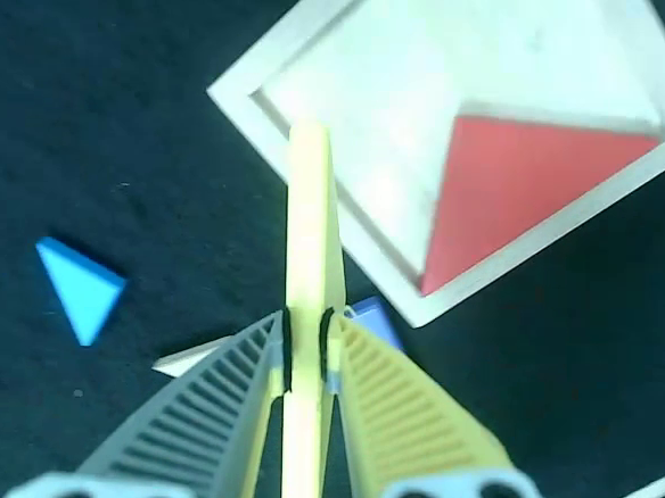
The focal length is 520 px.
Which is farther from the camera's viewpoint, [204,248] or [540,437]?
[540,437]

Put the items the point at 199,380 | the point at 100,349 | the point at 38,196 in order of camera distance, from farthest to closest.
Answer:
the point at 100,349, the point at 38,196, the point at 199,380

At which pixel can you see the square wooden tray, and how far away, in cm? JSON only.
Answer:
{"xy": [244, 101], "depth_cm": 17.5}

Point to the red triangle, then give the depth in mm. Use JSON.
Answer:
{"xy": [517, 185], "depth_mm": 185}

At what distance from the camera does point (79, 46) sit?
168 mm

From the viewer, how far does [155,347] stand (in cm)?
21.8

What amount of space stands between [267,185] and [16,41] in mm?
93

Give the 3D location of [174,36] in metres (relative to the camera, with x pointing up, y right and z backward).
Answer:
(0.068, -0.051, -0.167)

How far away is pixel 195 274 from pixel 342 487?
13.1 centimetres

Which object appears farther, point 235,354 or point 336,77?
point 336,77

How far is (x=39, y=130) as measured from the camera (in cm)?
18.0

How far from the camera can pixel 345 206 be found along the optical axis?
19.2 cm

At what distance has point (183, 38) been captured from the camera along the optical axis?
6.56 inches

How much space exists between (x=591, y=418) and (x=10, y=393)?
0.854 feet

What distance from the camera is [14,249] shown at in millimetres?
200

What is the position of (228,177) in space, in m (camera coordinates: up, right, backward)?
(0.026, -0.038, -0.187)

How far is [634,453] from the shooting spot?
24.4 cm

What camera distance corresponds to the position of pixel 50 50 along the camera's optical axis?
0.168 m

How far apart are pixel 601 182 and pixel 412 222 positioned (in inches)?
2.59
